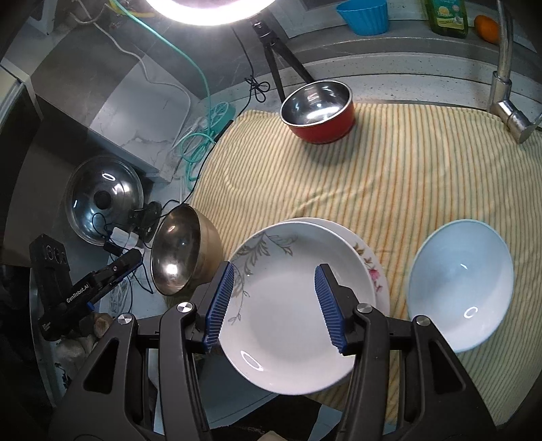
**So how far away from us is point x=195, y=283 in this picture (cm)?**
Around 26.1cm.

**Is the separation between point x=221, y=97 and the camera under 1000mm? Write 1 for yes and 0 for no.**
1

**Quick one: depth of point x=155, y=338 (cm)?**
Depth: 6.2cm.

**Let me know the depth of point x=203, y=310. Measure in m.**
Roughly 0.077m from the viewpoint.

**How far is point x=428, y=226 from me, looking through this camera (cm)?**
18.2cm from the camera.

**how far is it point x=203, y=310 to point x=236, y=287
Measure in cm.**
I get 17.8cm.

